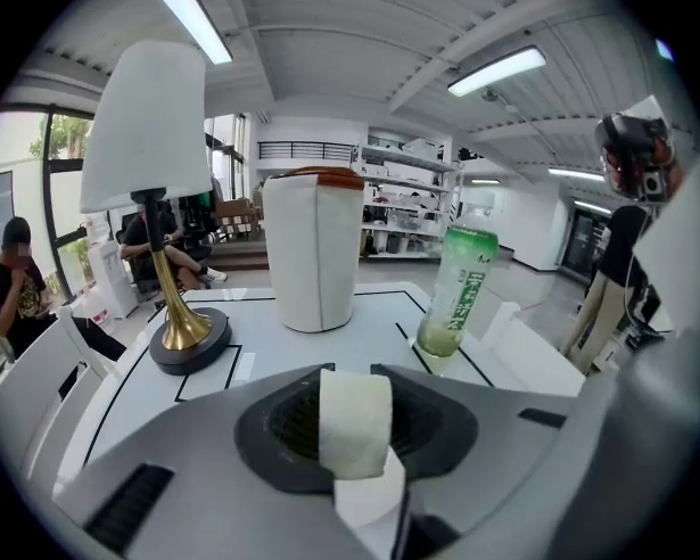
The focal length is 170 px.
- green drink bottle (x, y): (459, 290)
